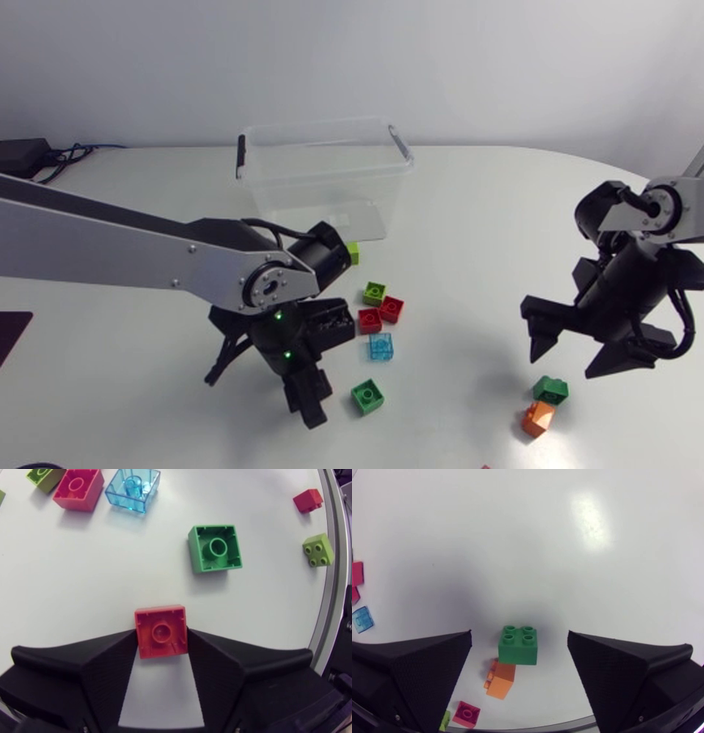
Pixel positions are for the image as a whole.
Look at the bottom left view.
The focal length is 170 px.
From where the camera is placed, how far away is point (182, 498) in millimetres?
121

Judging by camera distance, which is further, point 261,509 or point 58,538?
point 261,509

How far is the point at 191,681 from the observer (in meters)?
0.134

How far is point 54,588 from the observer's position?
11.0 cm

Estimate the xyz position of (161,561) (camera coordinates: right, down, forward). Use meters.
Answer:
(-0.011, -0.029, 0.122)

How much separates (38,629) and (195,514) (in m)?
0.170

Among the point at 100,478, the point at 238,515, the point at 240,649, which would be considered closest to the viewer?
the point at 240,649

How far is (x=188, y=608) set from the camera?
0.420ft

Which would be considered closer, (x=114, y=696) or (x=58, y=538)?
(x=114, y=696)

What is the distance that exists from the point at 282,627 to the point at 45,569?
230 mm

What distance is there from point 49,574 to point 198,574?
124mm

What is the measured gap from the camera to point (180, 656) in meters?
0.130

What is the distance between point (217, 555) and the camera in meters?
0.107

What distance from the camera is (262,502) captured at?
0.438 feet

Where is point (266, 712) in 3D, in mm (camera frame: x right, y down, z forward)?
(26, 31, 33)

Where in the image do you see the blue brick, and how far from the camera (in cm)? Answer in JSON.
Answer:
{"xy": [132, 489], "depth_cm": 9.8}

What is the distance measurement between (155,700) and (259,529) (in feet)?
0.609

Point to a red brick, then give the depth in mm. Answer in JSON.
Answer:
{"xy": [162, 632], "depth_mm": 99}

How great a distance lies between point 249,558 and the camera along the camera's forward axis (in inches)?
5.27
